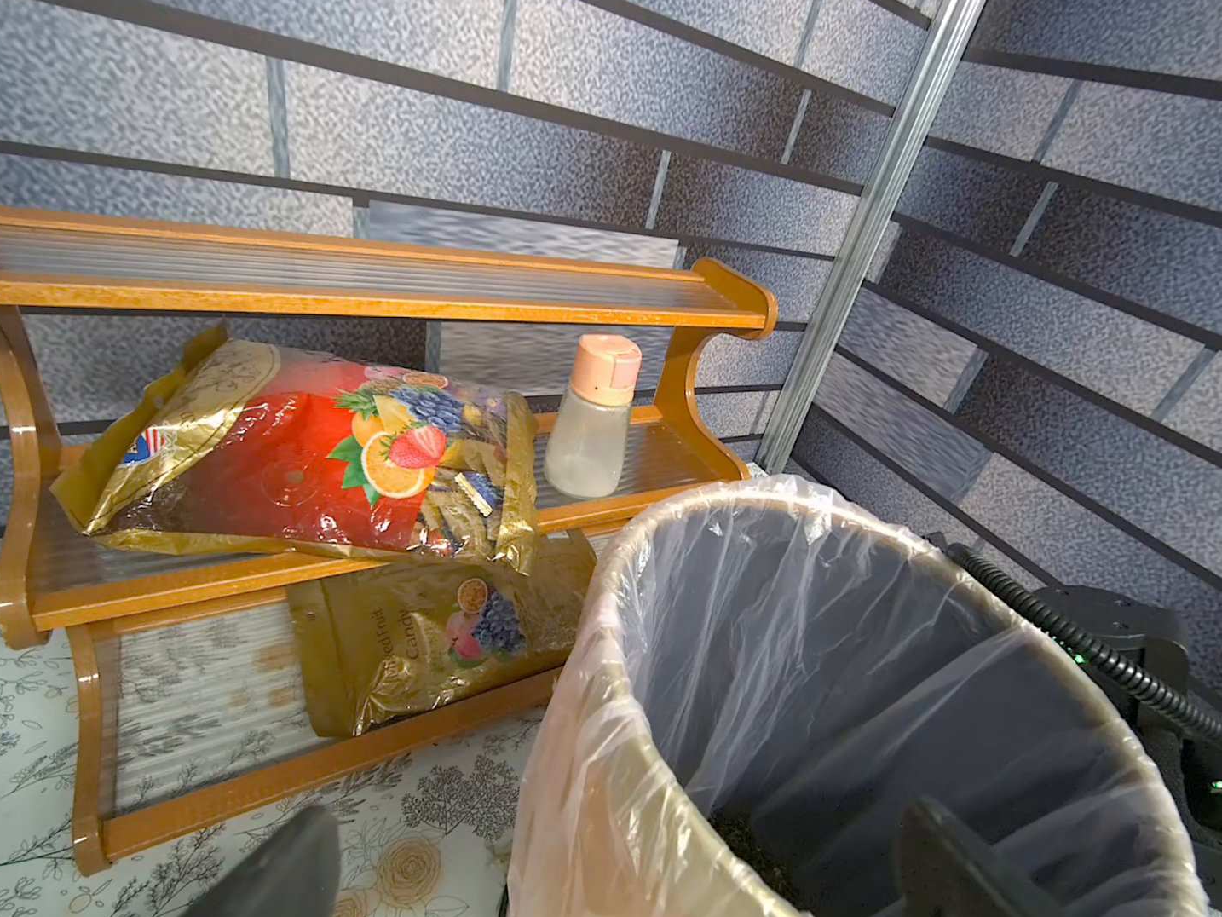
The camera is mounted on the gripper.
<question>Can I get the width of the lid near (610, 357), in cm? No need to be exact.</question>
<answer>Something like 5 cm.</answer>
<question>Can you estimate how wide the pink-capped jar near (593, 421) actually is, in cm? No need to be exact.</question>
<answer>Just about 5 cm.</answer>
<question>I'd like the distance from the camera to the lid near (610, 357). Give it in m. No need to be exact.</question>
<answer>0.41 m, roughly.</answer>
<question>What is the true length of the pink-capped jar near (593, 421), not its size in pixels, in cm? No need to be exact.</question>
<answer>Approximately 12 cm.</answer>
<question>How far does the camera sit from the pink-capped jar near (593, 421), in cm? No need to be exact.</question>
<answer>I'd say 43 cm.</answer>
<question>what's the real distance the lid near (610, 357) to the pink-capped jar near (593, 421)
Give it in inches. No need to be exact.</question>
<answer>Roughly 2 in.</answer>
